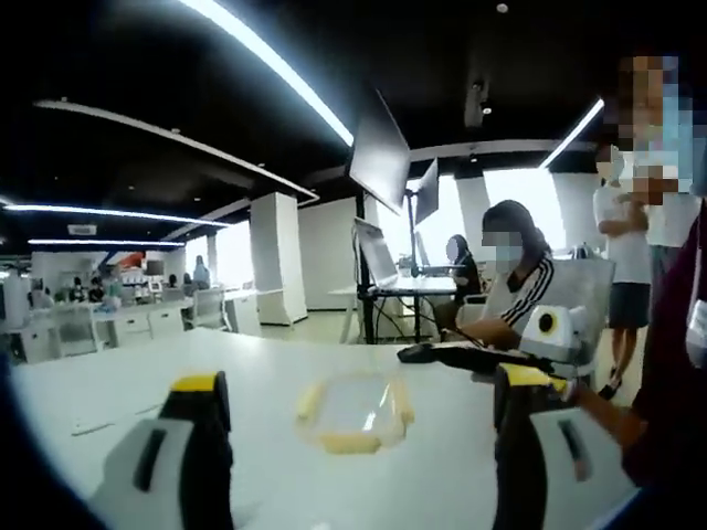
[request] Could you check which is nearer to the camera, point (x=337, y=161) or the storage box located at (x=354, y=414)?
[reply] The storage box located at (x=354, y=414).
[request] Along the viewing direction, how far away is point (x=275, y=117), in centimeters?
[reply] Approx. 234.1 centimeters.
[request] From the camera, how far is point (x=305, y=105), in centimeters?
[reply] Approx. 224.4 centimeters.
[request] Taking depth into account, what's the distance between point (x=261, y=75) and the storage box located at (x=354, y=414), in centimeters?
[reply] Approx. 266.5 centimeters.
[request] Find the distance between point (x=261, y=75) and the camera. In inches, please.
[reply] Approx. 63.0 inches.
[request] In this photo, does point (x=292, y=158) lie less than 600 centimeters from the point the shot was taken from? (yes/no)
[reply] Yes.
